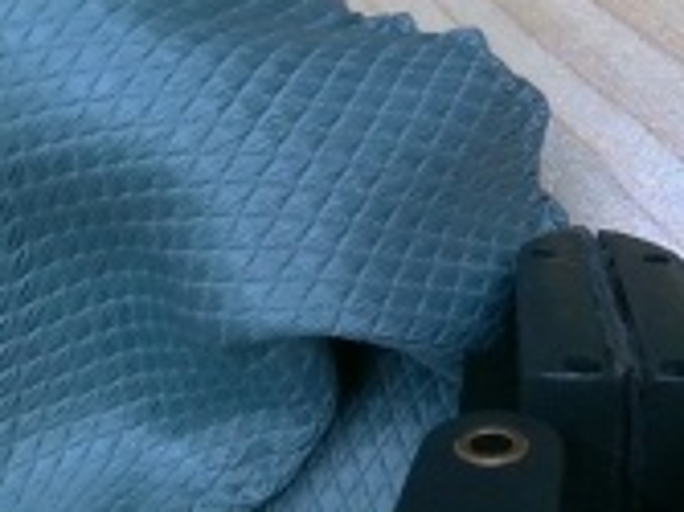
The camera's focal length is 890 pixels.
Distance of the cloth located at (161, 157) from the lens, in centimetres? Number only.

8.2

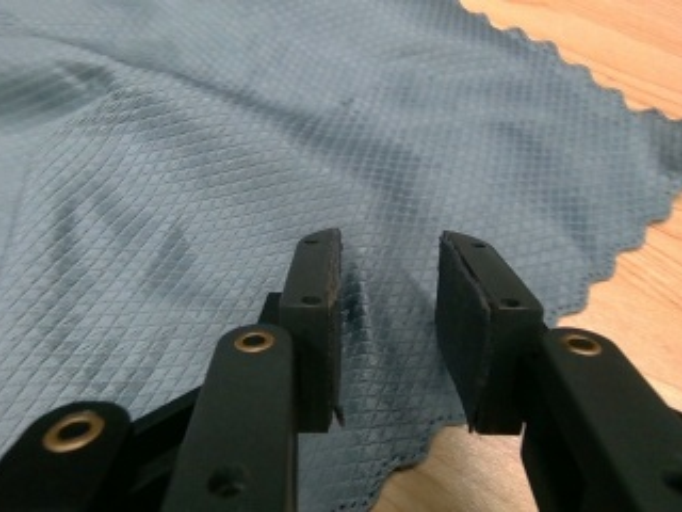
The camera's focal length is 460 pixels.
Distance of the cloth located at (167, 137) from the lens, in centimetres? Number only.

11.6

